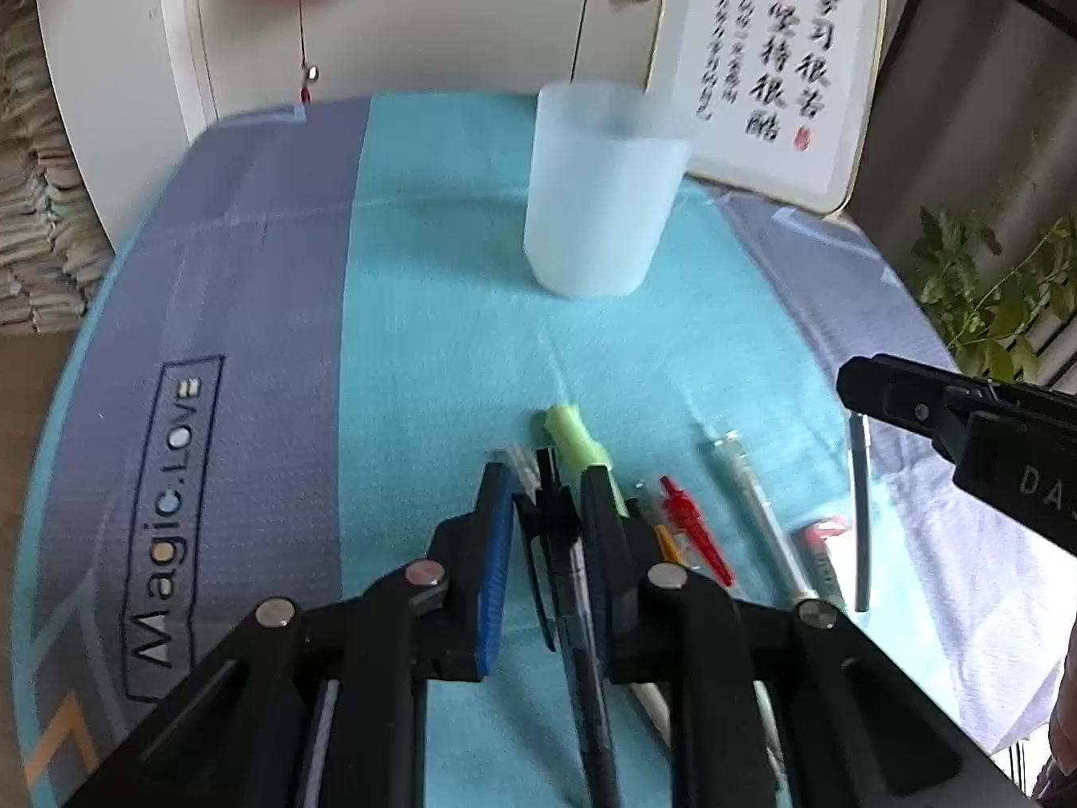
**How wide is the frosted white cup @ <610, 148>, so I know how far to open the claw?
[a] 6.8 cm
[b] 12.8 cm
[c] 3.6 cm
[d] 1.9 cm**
a

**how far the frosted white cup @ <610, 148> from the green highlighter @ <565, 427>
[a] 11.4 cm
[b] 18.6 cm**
a

